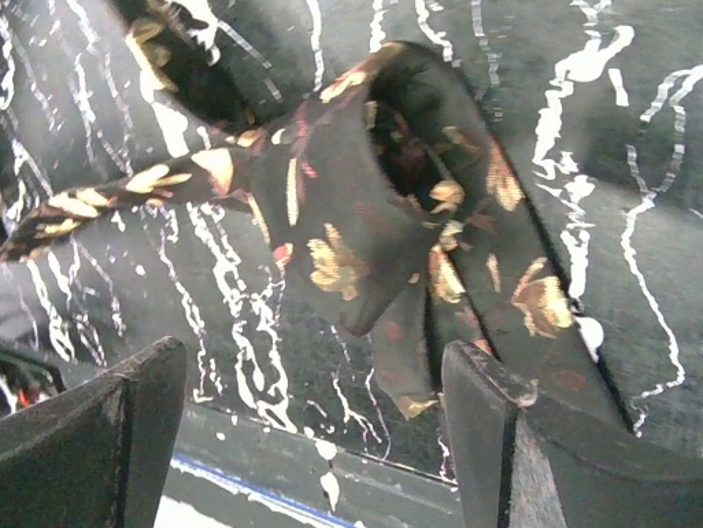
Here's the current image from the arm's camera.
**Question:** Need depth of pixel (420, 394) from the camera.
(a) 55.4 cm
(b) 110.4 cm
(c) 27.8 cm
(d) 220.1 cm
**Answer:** (c) 27.8 cm

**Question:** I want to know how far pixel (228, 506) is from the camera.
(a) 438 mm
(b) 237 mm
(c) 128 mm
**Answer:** (a) 438 mm

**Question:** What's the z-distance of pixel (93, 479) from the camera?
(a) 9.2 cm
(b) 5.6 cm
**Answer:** (a) 9.2 cm

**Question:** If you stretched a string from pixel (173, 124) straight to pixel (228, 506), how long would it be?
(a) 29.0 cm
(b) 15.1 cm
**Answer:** (a) 29.0 cm

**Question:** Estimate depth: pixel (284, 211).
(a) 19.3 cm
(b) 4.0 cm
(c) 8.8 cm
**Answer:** (a) 19.3 cm

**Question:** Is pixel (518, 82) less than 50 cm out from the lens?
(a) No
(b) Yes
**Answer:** (b) Yes

